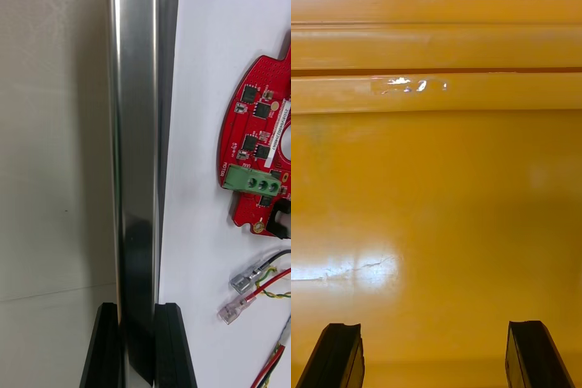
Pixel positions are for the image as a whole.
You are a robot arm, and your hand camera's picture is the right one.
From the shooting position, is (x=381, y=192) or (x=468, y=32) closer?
(x=468, y=32)

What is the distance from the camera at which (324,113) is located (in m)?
0.138

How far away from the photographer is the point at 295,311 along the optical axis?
265 mm

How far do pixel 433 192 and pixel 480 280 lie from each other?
84mm

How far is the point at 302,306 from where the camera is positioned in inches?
10.34

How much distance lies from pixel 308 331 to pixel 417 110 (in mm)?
226

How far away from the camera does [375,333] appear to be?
10.90 inches

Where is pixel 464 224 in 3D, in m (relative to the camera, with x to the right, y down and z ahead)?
(0.020, 0.022, 0.234)

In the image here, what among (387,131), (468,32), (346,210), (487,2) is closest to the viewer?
(468,32)

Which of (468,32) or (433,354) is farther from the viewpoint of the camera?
(433,354)

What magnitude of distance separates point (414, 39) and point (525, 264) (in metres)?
0.186

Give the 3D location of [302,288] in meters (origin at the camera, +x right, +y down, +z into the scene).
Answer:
(-0.103, 0.073, 0.255)

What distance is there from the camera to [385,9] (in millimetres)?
175

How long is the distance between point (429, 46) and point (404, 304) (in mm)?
203

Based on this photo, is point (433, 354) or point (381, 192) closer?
point (381, 192)

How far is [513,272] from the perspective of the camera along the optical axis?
0.253 meters

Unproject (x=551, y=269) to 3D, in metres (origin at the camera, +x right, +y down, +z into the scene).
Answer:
(0.089, 0.059, 0.253)

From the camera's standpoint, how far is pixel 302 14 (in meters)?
0.175

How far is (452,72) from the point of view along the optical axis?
0.130 meters

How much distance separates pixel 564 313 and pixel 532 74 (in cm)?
21.5

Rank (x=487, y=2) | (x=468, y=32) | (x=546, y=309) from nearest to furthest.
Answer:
(x=468, y=32) < (x=487, y=2) < (x=546, y=309)

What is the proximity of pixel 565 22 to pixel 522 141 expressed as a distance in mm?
73

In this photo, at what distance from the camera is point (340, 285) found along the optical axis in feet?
0.835
